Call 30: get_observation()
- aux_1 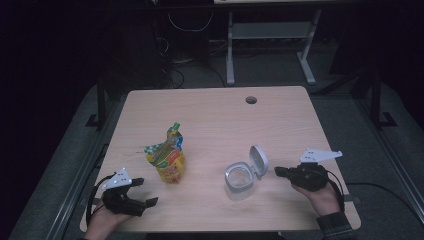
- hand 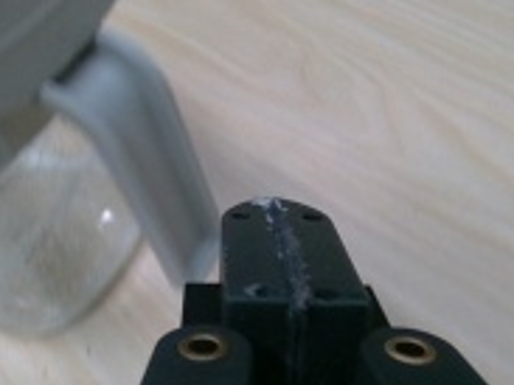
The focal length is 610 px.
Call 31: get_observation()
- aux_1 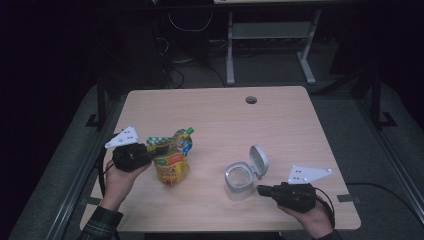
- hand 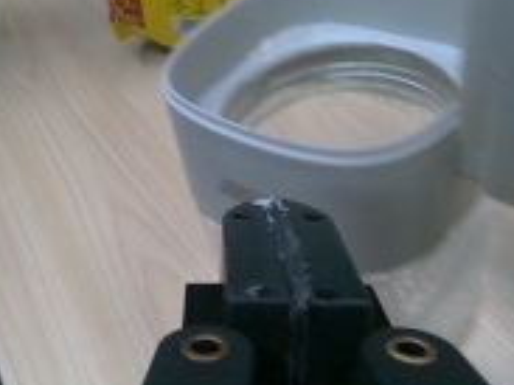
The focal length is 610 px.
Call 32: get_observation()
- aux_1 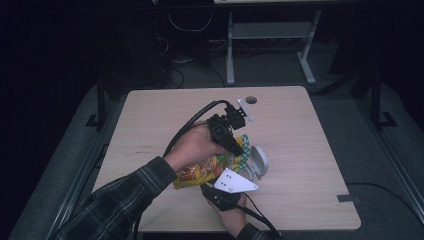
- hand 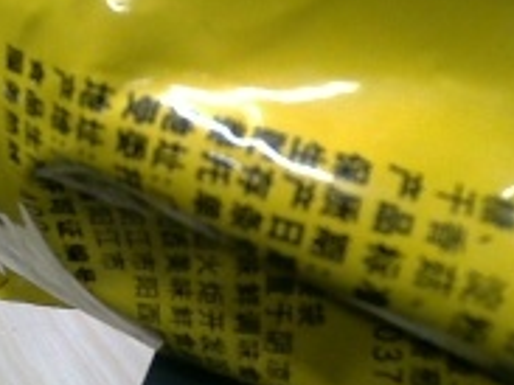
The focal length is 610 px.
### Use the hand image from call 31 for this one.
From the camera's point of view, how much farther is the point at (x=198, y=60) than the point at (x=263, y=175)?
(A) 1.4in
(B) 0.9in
(A)

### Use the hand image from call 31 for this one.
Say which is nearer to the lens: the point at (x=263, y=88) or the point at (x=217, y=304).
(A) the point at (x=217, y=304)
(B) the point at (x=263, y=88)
(A)

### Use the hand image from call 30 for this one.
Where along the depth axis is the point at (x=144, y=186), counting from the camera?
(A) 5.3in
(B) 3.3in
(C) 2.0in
(A)

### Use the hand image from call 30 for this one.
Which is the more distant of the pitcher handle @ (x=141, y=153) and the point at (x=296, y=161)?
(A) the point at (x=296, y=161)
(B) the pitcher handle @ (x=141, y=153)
(A)

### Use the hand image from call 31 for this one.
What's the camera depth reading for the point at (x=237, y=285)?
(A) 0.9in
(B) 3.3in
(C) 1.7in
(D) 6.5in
(B)

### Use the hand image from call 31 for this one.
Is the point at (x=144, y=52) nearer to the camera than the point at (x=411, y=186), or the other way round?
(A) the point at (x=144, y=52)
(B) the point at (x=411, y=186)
(B)

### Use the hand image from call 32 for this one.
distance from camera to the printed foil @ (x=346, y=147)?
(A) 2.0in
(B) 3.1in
(A)

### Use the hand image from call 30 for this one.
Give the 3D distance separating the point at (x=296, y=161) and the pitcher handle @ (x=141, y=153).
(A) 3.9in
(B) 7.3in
(A)

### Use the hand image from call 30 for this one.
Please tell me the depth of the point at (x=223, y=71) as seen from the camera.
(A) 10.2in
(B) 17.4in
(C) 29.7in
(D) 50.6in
(A)

